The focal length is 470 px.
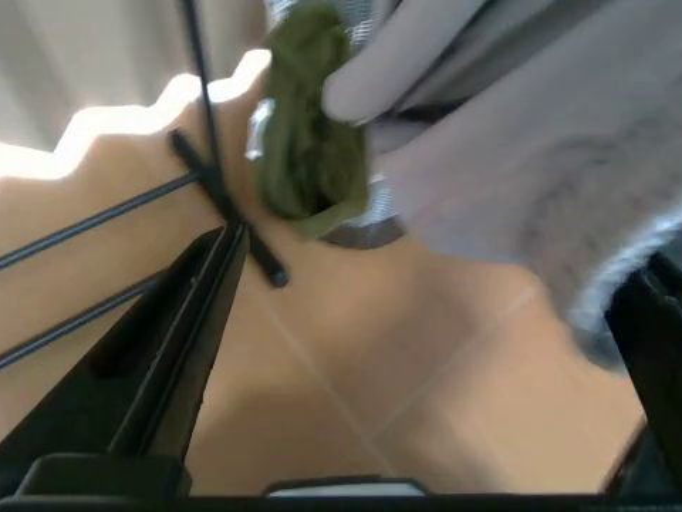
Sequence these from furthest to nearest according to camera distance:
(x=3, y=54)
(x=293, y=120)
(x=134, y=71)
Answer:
(x=134, y=71) > (x=3, y=54) > (x=293, y=120)

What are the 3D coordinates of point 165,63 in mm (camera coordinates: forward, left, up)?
(913, 334, 370)

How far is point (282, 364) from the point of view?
2.573 ft

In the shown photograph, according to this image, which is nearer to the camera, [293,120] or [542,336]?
[293,120]

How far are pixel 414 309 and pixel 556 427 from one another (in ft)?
1.082

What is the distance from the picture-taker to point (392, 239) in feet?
2.951

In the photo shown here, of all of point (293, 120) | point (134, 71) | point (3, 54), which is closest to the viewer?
point (293, 120)

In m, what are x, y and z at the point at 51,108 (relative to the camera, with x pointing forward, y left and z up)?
(0.850, 0.505, 0.258)

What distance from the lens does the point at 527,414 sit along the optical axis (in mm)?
801

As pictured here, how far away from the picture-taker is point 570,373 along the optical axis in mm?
857

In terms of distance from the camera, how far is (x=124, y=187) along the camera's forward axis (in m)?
0.896

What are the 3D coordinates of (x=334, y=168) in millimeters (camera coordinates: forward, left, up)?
(518, 7, 98)

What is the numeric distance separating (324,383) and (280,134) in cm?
44.1

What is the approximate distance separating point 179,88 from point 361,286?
554 millimetres

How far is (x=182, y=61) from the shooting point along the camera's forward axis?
0.938 m

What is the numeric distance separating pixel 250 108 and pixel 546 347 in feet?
2.591

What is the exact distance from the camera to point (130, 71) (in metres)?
0.883

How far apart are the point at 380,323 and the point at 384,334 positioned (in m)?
0.022

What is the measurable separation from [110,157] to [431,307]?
67.7 centimetres

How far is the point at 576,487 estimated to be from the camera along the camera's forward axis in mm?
760

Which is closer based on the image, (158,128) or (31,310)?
(31,310)

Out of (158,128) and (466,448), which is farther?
(158,128)

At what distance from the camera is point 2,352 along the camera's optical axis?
73.4 cm
